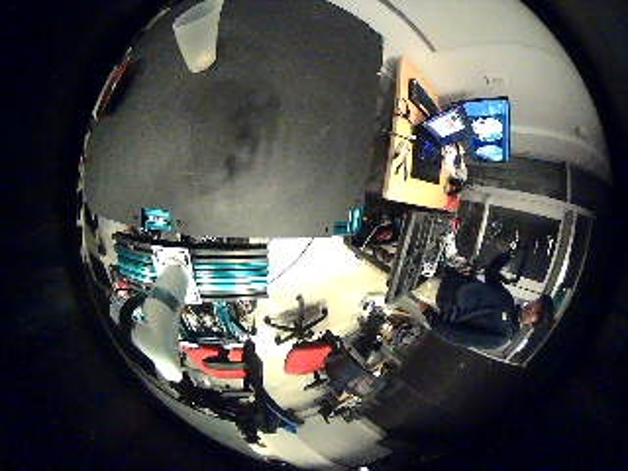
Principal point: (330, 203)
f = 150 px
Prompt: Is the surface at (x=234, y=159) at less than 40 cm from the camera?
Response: Yes

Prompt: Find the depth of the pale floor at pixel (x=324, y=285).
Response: 142.6 cm

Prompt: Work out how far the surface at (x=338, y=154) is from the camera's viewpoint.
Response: 40.1 cm

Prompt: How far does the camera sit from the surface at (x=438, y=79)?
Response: 68.9 cm

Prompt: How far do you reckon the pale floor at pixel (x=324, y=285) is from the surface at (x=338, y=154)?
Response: 146.5 cm

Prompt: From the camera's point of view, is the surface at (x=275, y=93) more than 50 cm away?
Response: No

